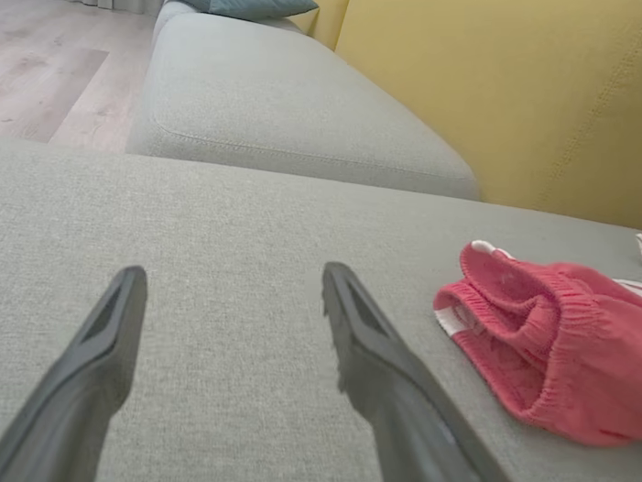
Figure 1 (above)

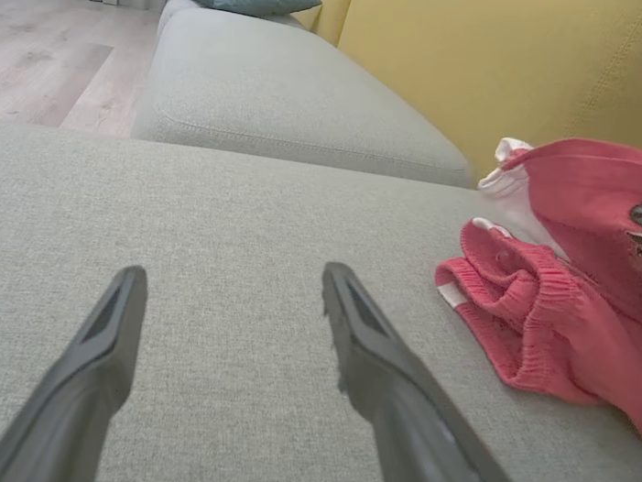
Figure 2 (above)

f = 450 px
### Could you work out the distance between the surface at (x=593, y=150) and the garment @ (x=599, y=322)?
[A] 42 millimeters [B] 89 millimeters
B

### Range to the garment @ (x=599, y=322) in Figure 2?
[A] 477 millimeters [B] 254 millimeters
B

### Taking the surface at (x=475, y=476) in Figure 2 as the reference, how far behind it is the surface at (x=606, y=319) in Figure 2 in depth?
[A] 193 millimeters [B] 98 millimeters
A

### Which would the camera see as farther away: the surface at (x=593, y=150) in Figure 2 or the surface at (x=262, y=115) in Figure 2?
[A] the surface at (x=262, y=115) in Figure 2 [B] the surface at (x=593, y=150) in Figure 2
A

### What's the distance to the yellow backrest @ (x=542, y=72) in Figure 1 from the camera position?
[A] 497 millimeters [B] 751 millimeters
B

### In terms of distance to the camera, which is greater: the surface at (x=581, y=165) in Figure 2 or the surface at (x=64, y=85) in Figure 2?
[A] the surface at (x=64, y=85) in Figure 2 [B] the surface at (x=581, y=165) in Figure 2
A

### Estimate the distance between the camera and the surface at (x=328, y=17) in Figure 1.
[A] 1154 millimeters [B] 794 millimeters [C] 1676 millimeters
C

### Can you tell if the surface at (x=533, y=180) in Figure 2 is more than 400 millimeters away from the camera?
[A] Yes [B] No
B

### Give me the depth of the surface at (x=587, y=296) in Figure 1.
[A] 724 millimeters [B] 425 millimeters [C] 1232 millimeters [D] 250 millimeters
D

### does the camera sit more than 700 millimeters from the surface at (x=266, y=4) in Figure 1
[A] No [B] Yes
B

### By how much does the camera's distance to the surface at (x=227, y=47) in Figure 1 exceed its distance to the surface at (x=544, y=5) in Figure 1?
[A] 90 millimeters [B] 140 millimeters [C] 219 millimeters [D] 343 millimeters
C

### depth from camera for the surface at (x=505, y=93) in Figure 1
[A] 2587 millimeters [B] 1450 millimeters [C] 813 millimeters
C

